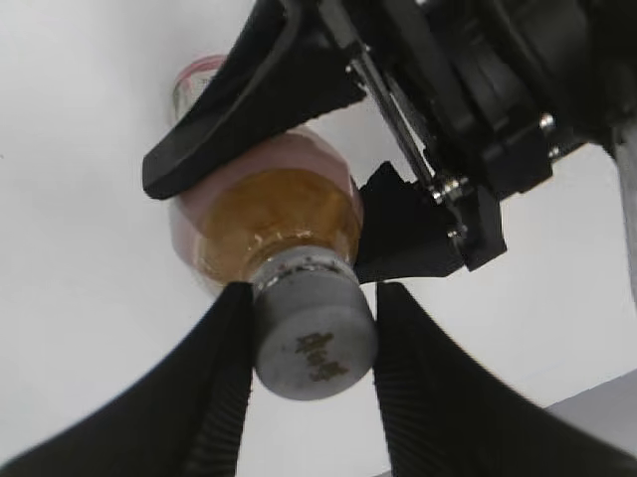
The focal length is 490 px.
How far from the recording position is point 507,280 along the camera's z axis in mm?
435

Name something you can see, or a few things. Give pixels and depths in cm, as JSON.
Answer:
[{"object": "bottle", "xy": [270, 220], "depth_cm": 13.2}, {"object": "cap", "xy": [314, 339], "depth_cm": 10.4}]

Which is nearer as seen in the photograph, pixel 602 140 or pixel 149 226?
pixel 602 140

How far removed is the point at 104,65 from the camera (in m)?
0.272

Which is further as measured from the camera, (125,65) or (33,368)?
(33,368)

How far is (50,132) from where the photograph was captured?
10.92 inches

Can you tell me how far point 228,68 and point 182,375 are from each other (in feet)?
0.325

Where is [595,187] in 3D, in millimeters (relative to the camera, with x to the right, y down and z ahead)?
(235, -28, 421)

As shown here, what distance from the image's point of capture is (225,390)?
89 mm

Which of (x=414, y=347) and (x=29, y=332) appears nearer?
(x=414, y=347)

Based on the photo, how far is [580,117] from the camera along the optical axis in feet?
0.400

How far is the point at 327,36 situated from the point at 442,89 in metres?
0.032

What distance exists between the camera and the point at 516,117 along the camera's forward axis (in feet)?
0.404

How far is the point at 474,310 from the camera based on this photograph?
43.8 centimetres

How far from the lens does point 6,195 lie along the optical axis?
0.284 metres

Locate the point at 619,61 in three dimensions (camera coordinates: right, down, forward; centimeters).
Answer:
(6.8, -3.6, 11.1)

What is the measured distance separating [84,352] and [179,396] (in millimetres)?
308

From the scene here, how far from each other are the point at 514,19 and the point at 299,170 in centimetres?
6.5
